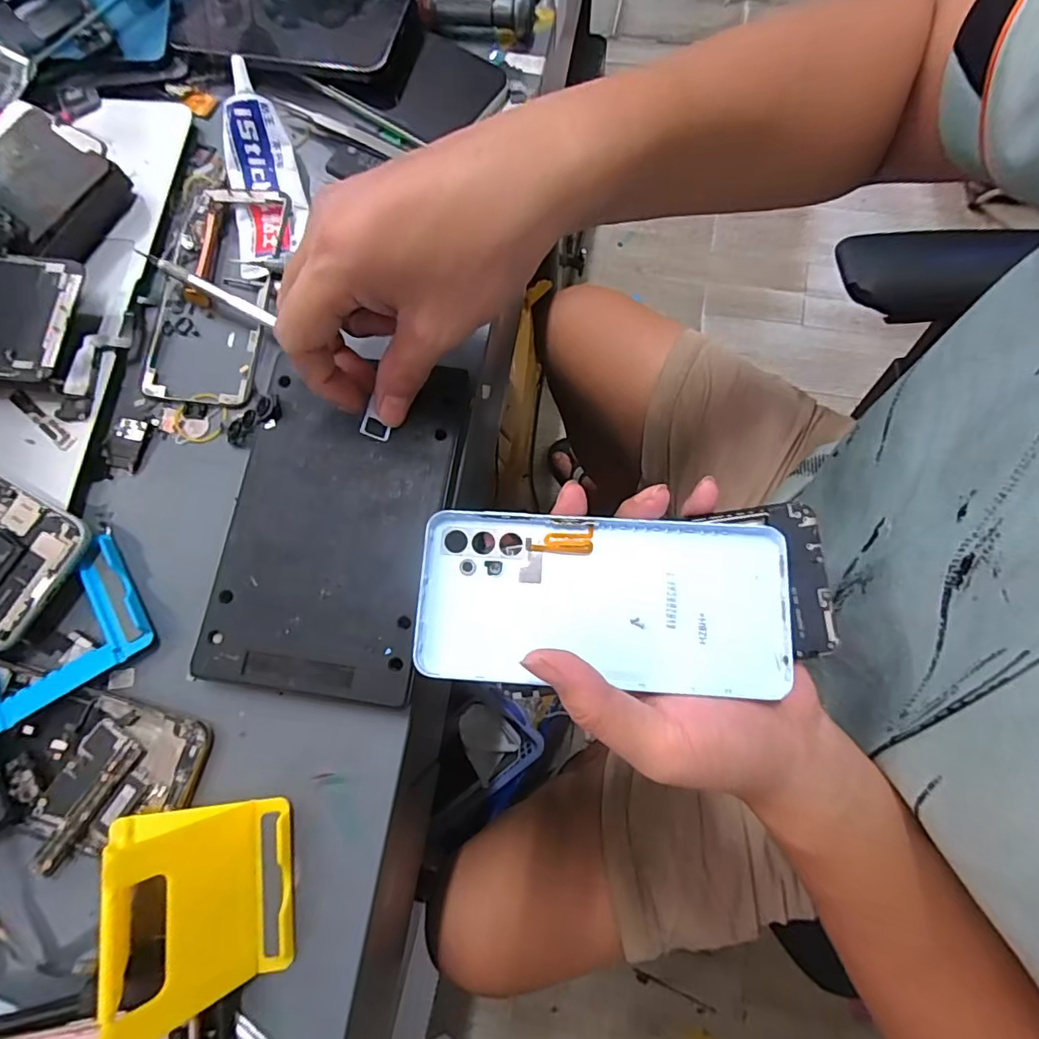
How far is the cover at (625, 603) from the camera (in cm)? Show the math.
Endpoints: (417, 599), (790, 615)
Real size: about 17.1 cm
Size in pixels = sqrt((790 - 417)^2 + (615 - 599)^2) = 373 px
Focal length: about 530 px
Distance from the camera = focal length * real size / size in pixels = 530 * 17.1 / 373 = 24.3 cm
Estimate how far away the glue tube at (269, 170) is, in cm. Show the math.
Endpoints: (240, 56), (274, 271)
Real size: about 13.5 cm
Size in pixels = sqrt((274 - 240)^2 + (271 - 56)^2) = 218 px
Distance from the camera = focal length * real size / size in pixels = 530 * 13.5 / 218 = 32.8 cm
